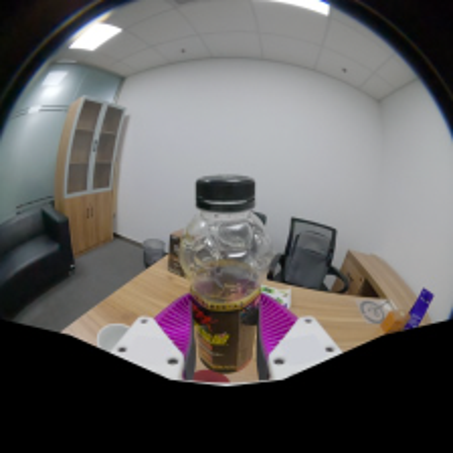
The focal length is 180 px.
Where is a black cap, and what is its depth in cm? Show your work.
Pixel: (225, 193)
Opposite edges: (225, 176), (225, 211)
Size in the image = 211 − 176 = 35 px
Physical size ≈ 1.8 cm
Distance from the camera = focal length × physical size / size in the image = 180 × 1.8 / 35 = 9.3 cm
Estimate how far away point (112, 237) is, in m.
2.174
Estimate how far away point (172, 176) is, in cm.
183.1
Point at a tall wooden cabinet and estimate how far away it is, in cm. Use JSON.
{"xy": [89, 172], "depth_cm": 152.9}
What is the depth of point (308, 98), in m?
1.280
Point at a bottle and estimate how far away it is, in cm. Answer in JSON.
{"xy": [225, 274], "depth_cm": 9.2}
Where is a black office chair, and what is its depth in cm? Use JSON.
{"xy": [306, 253], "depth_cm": 117.3}
